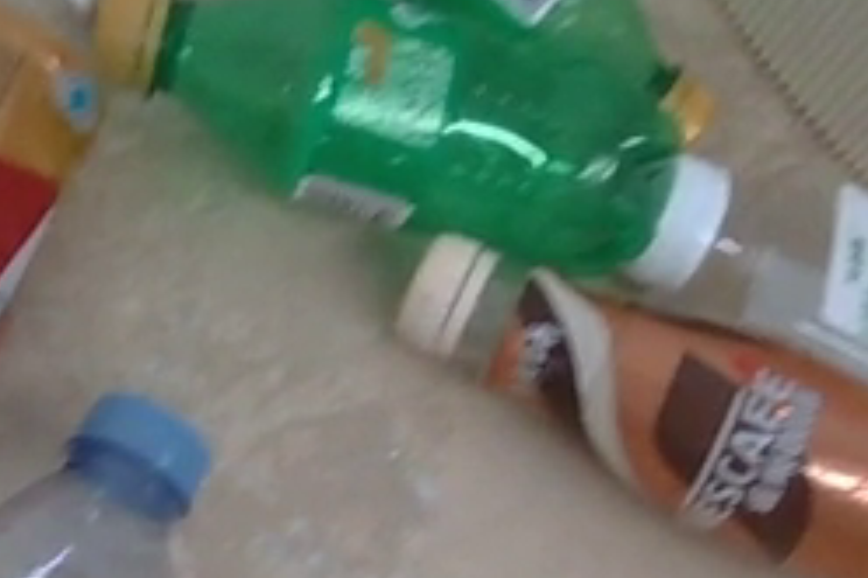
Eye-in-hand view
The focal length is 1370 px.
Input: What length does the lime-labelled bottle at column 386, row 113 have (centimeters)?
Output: About 18.2cm
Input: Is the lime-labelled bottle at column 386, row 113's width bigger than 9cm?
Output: No
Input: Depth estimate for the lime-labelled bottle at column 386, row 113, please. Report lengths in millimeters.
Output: About 351mm
